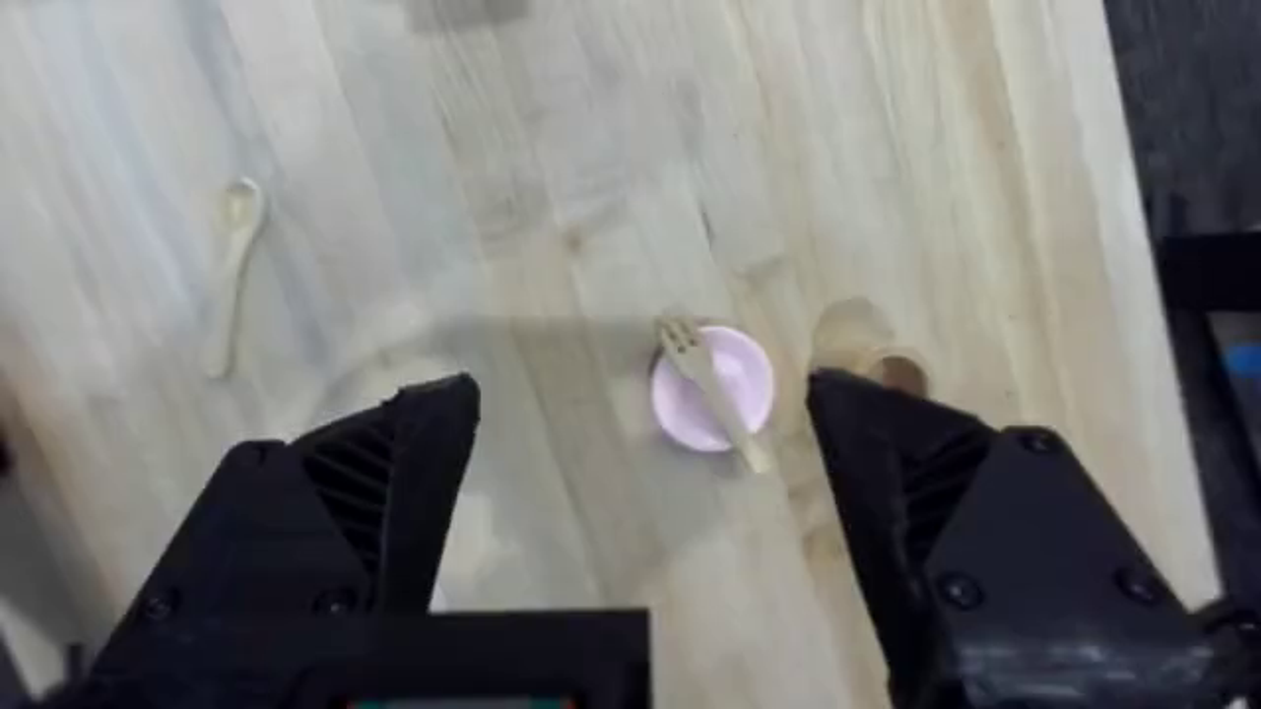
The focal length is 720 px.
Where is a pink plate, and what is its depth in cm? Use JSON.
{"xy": [741, 363], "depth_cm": 46.0}
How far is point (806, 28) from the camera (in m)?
0.46
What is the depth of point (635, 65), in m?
0.44
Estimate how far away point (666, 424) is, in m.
0.45
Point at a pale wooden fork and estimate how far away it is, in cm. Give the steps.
Pixel: (684, 345)
Opposite edges: (666, 314), (761, 473)
Size in the image = √((761 - 666)² + (473 - 314)²) = 185 px
Real size ≈ 11.7 cm
Depth = focal length × real size / size in the image = 720 × 11.7 / 185 = 45.5 cm
